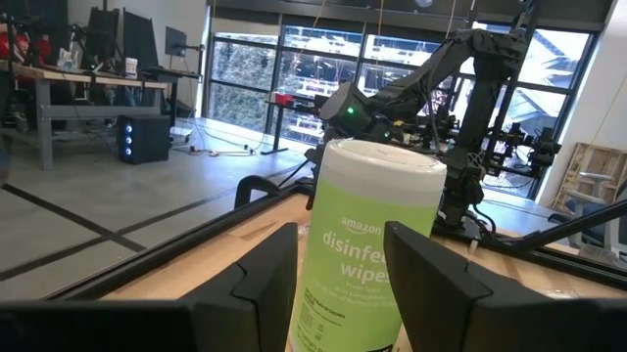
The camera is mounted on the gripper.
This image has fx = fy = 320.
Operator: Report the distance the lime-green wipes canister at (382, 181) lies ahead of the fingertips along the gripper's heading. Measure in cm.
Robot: Around 12.4 centimetres to go.
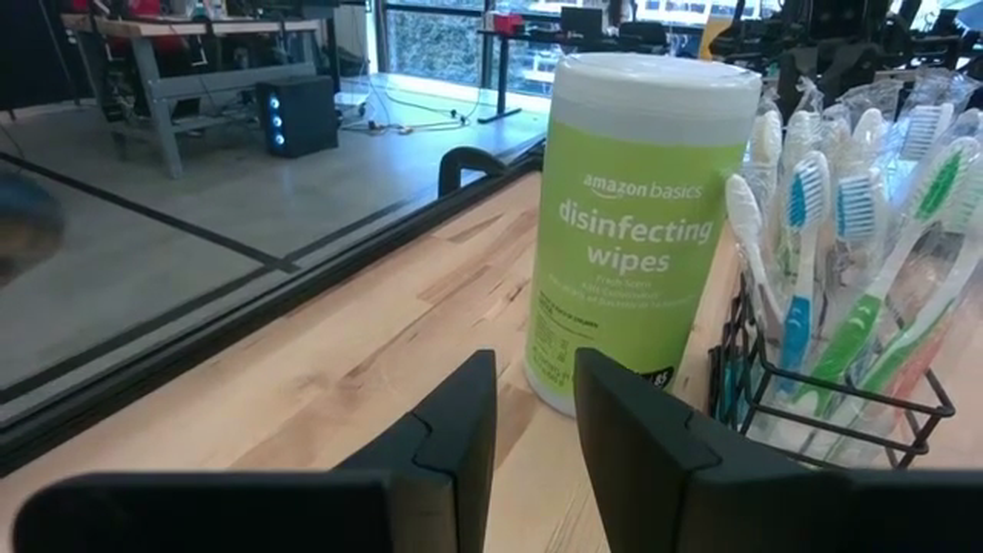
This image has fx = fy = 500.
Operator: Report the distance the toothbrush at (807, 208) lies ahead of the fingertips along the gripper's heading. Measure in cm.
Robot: Around 11.0 centimetres to go.
